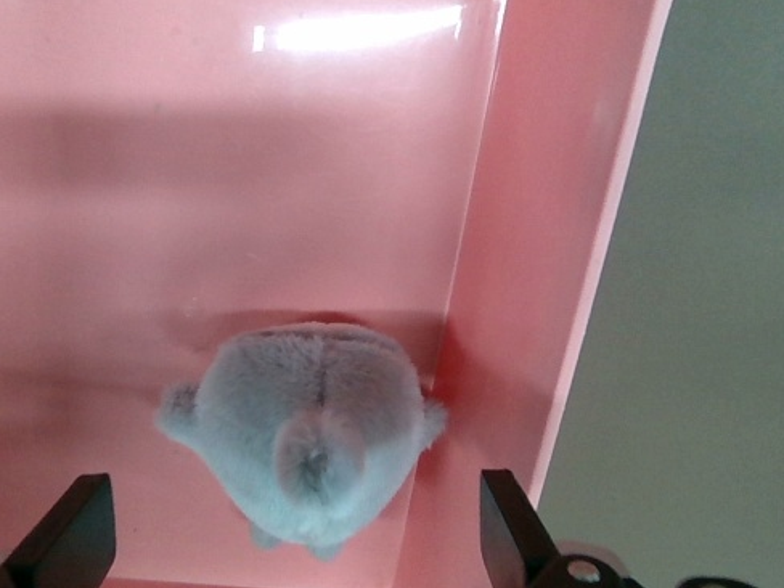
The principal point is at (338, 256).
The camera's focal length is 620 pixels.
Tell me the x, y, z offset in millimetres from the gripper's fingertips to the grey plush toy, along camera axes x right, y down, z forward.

(2, -9, 29)

